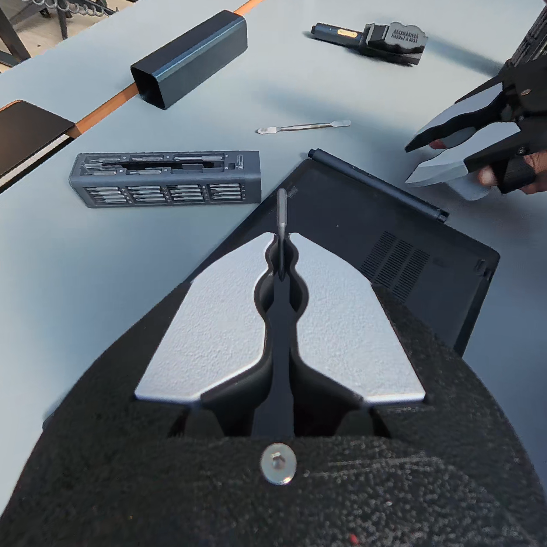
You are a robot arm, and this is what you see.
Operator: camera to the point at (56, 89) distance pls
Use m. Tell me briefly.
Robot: The estimated depth of the point at (56, 89) from the camera is 0.383 m.
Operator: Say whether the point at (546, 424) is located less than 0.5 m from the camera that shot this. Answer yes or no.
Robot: yes
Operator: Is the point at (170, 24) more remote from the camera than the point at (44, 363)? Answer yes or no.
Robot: yes
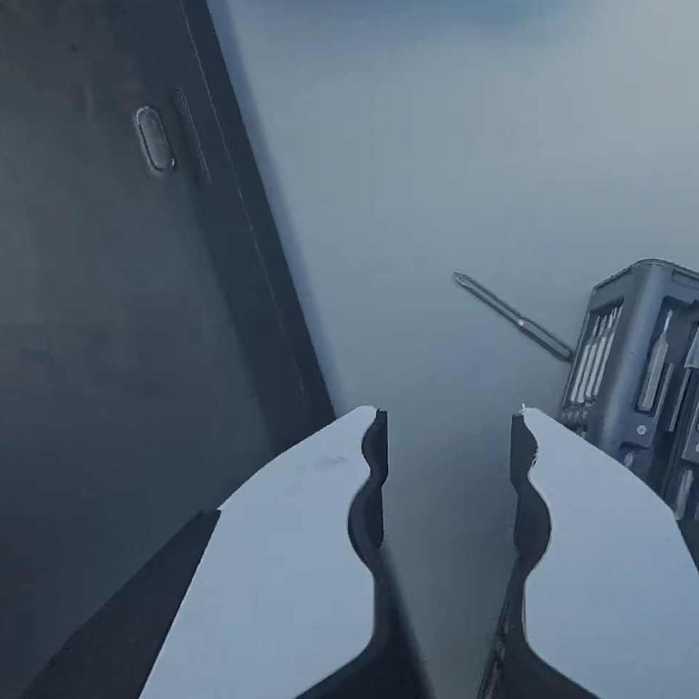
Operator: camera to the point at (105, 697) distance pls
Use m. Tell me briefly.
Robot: The estimated depth of the point at (105, 697) from the camera is 0.065 m.
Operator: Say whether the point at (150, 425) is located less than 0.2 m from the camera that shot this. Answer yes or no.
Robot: yes
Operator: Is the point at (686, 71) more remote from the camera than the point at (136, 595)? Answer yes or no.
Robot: yes
